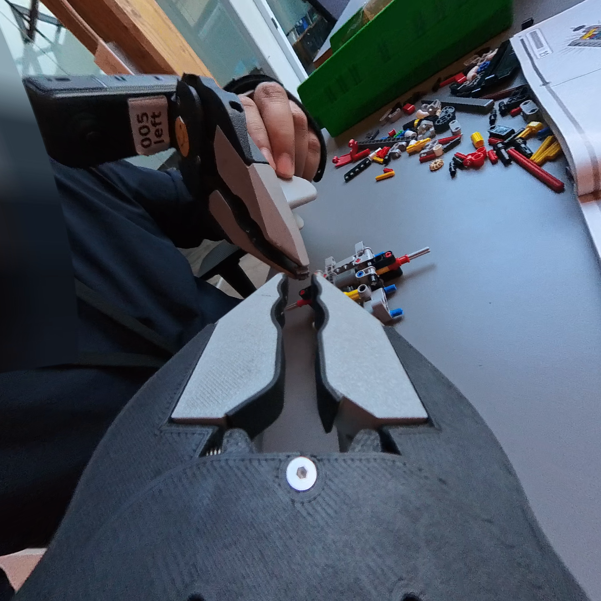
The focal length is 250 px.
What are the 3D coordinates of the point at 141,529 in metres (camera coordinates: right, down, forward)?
(-0.027, 0.039, 0.043)

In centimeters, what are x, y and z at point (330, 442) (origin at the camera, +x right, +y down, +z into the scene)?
(2.0, 9.4, 16.8)

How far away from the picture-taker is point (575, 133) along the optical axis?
0.499 ft

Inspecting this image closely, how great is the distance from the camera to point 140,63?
0.72 metres

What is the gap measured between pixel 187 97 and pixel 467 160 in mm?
229

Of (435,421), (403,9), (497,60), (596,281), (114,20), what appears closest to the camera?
(435,421)

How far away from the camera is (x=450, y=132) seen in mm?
270

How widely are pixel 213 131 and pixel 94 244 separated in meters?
0.23

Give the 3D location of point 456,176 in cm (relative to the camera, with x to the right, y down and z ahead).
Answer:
(14.1, -11.3, 22.9)

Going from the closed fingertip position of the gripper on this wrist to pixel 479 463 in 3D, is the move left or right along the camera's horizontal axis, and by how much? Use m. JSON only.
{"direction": "right", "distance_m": 0.040}

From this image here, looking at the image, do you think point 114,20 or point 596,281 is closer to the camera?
point 596,281

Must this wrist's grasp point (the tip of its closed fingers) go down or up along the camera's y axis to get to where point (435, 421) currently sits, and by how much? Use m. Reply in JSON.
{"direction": "down", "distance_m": 0.045}

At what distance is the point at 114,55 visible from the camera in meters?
0.67

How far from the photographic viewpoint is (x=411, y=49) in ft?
1.12

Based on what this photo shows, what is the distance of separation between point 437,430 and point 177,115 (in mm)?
243

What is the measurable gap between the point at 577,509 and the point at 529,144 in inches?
9.41

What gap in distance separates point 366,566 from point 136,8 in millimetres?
1112

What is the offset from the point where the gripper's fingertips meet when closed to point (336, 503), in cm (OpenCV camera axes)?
(0.7, 5.1, -10.7)

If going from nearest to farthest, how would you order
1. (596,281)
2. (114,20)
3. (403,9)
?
(596,281)
(403,9)
(114,20)

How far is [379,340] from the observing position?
0.292ft

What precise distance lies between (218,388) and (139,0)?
1106 millimetres

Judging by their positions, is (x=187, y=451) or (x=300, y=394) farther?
(x=300, y=394)

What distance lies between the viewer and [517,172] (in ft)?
0.63

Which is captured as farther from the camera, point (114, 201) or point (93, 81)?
point (114, 201)

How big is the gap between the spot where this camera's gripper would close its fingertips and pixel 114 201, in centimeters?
30.9

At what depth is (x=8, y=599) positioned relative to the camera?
183 millimetres

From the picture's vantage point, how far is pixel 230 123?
144 mm
